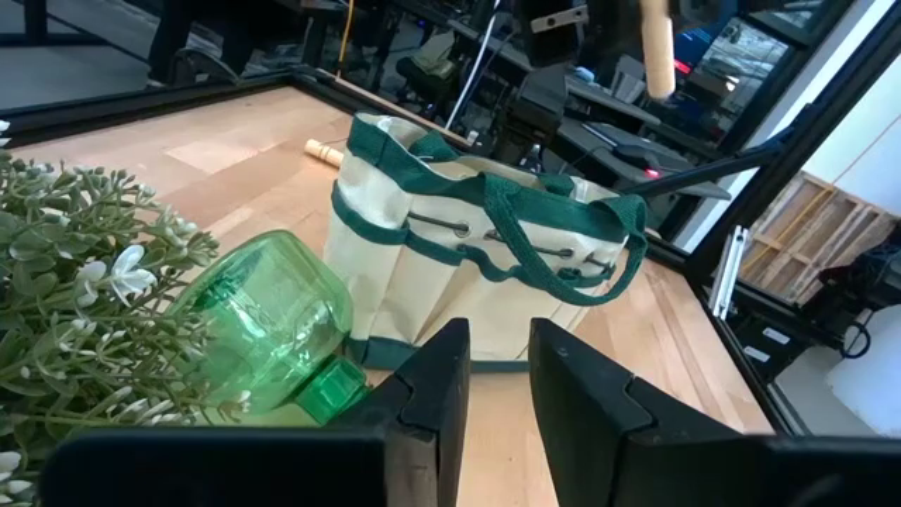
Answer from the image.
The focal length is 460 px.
Estimate the sideways and vertical offset of the wooden handle at pixel (658, 28) from the gripper's line of sight. [centimetres] Answer: right 11.7 cm, then up 9.4 cm
how far in front of the tool tip is the wooden handle at pixel (658, 28), along the approach
[centimetres] Answer: 22.1 cm
